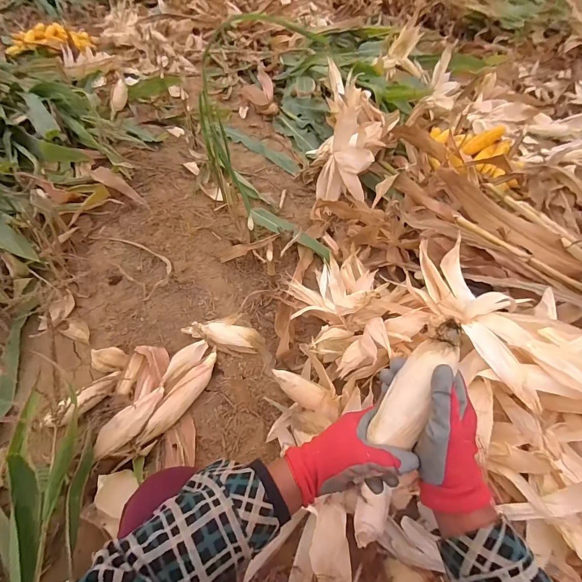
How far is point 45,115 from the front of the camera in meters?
1.733

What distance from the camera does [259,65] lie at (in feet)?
7.631

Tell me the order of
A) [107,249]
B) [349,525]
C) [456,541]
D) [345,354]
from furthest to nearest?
[107,249]
[345,354]
[349,525]
[456,541]

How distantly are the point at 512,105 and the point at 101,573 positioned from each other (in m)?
2.506

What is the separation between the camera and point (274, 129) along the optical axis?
1.972 m

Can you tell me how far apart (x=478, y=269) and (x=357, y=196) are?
1.919 ft

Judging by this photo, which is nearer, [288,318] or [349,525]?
[349,525]

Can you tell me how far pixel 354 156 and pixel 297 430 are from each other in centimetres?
104.6

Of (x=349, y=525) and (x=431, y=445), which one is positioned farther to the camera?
(x=349, y=525)

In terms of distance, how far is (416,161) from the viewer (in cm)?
156.8

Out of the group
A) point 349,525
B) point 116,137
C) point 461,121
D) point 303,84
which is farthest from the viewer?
point 303,84

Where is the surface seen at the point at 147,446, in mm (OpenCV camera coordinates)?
(-349, 378, 800)

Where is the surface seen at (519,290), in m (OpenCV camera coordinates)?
(0.631, -0.001, 0.906)

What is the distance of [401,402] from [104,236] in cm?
137.8

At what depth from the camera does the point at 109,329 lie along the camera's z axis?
1.077m

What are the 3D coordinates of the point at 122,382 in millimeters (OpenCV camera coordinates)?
(-429, 234, 836)

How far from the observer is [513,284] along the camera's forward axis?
86.6cm

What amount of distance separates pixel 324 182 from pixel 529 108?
1551 millimetres

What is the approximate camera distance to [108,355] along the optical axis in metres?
0.953

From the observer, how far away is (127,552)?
300mm

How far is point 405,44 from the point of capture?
6.849 ft

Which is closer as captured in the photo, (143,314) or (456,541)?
(456,541)

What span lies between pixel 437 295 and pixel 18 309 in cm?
126.8
